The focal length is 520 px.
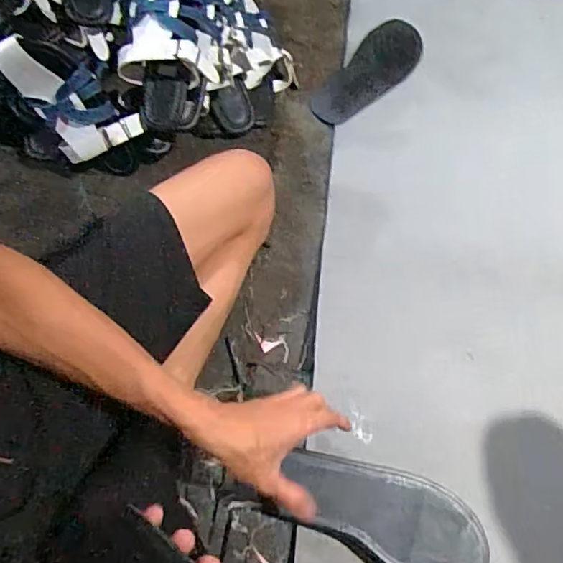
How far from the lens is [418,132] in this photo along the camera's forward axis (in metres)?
0.898

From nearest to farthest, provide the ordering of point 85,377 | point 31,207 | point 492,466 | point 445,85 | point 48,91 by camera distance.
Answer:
point 85,377, point 48,91, point 492,466, point 31,207, point 445,85

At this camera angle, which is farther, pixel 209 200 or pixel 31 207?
pixel 31 207

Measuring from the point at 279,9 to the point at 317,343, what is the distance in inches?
22.38

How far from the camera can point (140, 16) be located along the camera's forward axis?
63.2cm

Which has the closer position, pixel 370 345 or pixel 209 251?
pixel 209 251

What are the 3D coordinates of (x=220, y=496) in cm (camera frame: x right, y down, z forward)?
(-7.4, 25.8, 62.9)

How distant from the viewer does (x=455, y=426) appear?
0.705 metres

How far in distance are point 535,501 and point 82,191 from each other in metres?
0.761

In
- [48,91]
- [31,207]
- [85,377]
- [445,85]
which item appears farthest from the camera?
[445,85]

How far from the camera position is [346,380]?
69.7cm

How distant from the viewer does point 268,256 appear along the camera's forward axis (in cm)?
76.4

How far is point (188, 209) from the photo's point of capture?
628 millimetres

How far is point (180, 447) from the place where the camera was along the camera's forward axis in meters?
0.641

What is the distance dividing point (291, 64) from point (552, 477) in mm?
702

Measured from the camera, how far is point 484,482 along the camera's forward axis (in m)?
0.693

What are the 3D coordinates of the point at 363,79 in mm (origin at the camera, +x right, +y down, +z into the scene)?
(140, -348, 901)

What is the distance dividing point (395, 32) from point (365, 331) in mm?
549

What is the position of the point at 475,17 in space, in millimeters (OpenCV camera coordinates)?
(348, -475, 945)

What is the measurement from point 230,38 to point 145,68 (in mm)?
143

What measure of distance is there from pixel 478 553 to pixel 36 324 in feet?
1.709

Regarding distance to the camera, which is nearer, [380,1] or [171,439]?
[171,439]

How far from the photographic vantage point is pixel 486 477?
69.5cm
